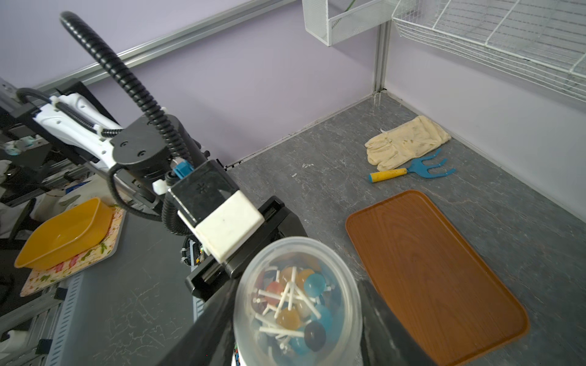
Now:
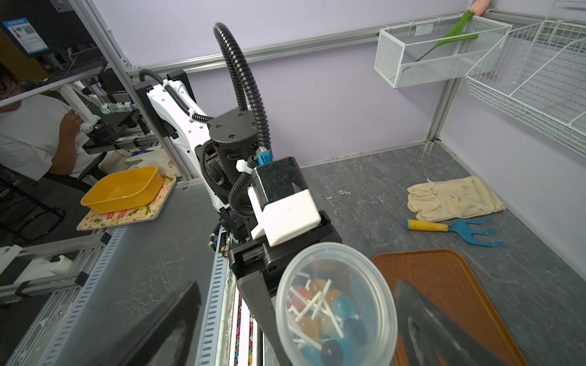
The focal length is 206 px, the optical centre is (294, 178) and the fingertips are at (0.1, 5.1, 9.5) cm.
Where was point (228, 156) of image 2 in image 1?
[145, 177]
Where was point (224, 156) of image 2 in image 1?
[140, 178]
